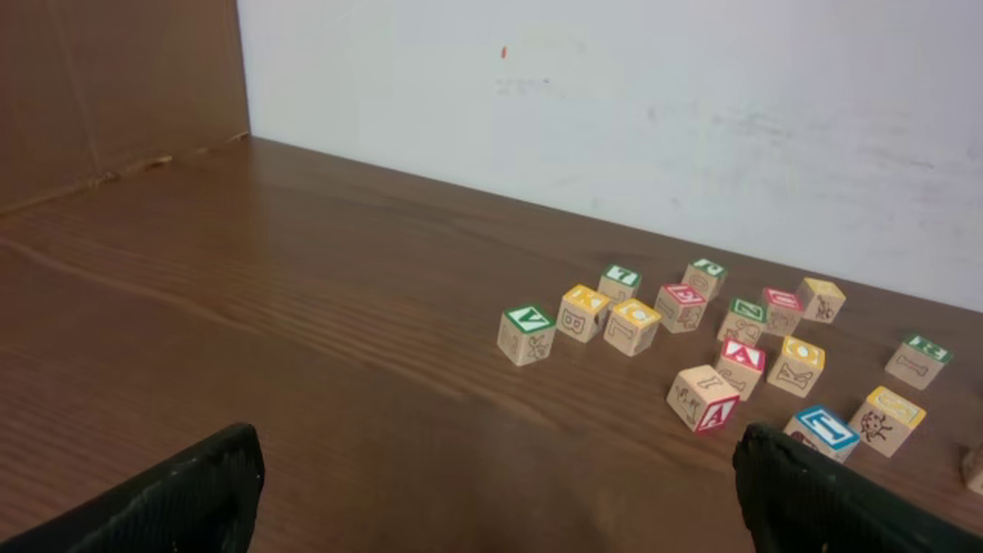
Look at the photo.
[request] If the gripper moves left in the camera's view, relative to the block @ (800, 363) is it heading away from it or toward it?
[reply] away from it
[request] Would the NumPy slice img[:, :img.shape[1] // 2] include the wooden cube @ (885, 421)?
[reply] no
